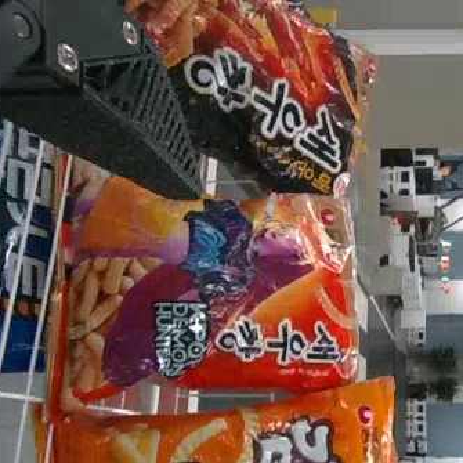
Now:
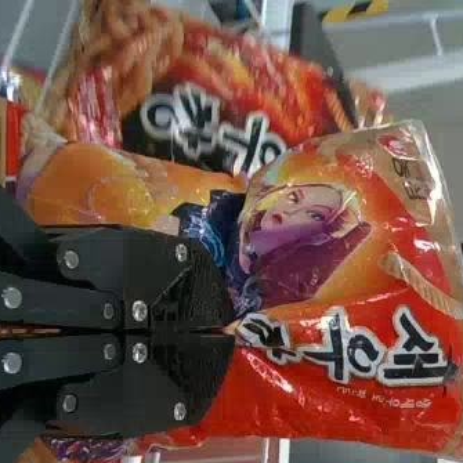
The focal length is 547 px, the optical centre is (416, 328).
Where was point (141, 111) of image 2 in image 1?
[185, 66]
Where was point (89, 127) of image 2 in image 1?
hidden
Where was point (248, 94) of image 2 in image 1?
[273, 59]
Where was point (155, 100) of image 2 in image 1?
[197, 58]
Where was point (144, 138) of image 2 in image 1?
[187, 92]
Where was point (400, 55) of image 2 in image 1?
out of view
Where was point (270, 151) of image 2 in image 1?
[290, 113]
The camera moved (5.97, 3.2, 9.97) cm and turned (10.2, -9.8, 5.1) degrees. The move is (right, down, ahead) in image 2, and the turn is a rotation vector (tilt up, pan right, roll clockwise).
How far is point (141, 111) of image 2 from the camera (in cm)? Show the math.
In image 1: (185, 66)
Lens distortion: too large to triangulate
Depth by eye ≈ 32.3 cm
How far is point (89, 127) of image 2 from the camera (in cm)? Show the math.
In image 1: hidden, so can't triangulate
Depth by eye ≈ 31.3 cm
